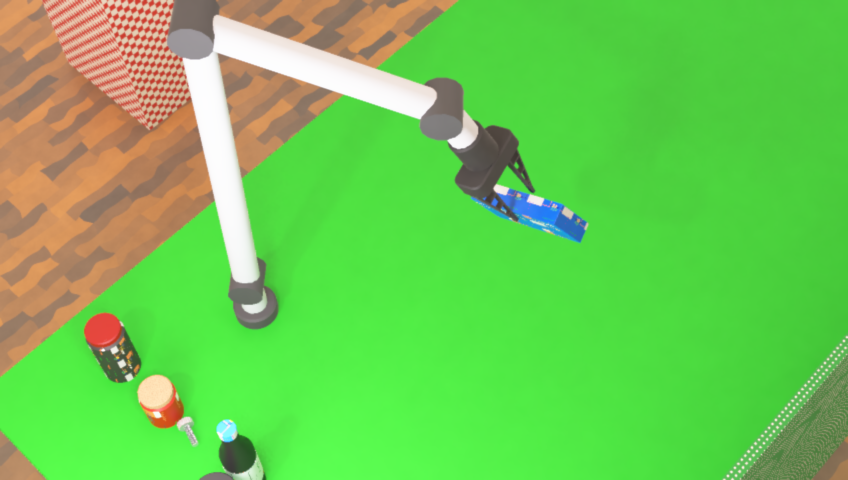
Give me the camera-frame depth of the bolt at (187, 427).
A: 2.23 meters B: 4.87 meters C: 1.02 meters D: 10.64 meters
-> A
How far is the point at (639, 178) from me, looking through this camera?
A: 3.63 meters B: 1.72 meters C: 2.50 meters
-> C
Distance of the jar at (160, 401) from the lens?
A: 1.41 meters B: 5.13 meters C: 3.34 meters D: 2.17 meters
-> D
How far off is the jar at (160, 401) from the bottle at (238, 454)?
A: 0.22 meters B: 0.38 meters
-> A
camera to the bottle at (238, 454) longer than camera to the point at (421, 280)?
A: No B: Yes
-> A
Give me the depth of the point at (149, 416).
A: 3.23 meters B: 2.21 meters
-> B
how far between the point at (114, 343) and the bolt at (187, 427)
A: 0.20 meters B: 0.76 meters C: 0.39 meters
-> A
